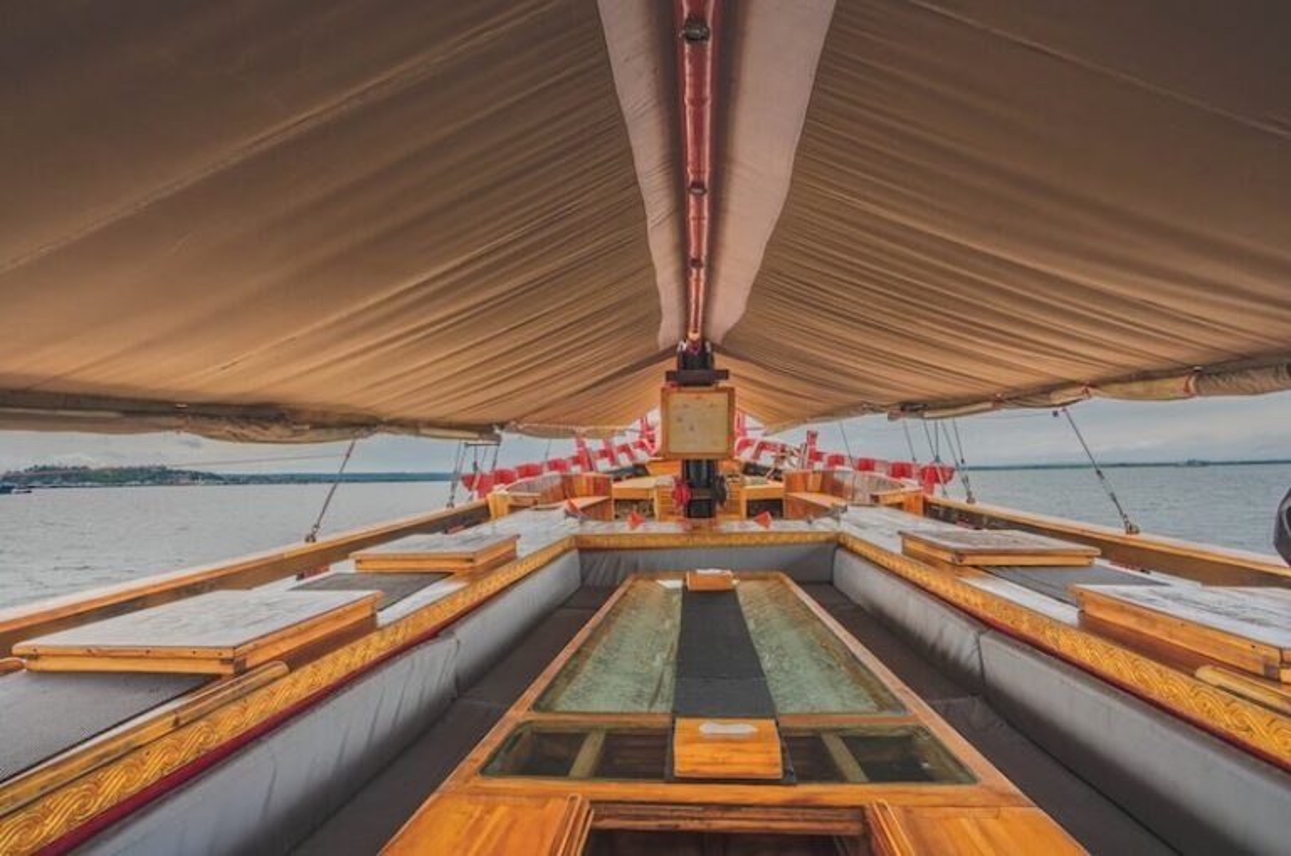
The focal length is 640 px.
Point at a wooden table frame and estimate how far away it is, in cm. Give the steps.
Position in the image: (737, 794)
Edges: (479, 744), (1029, 804)
Span in pixels = sqrt((1029 - 479)^2 + (804 - 744)^2) = 553 px
Actual span ≈ 129.4 cm
Depth = focal length * actual span / span in pixels = 640 * 129.4 / 553 = 149.8 cm
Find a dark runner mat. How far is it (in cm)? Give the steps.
Position in the image: (718, 661)
Edges: (700, 592), (735, 718)
Span in pixels = sqrt((735 - 700)^2 + (718 - 592)^2) = 131 px
Actual span ≈ 44.9 cm
Depth = focal length * actual span / span in pixels = 640 * 44.9 / 131 = 219.4 cm
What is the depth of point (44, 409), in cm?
198.3
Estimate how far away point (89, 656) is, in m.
1.702
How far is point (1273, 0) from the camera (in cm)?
104.0
